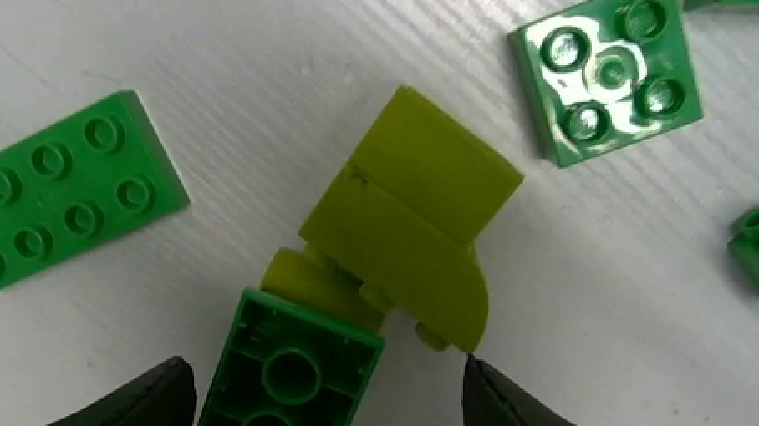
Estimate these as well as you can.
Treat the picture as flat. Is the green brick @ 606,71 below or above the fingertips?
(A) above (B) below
(A)
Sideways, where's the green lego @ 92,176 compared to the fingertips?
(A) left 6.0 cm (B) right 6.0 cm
(A)
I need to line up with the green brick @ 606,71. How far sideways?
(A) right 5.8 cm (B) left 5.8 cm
(A)
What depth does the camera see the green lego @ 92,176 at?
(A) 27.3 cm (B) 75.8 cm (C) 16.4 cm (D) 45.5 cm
(C)
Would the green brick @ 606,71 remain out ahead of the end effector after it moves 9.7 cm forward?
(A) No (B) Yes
(A)
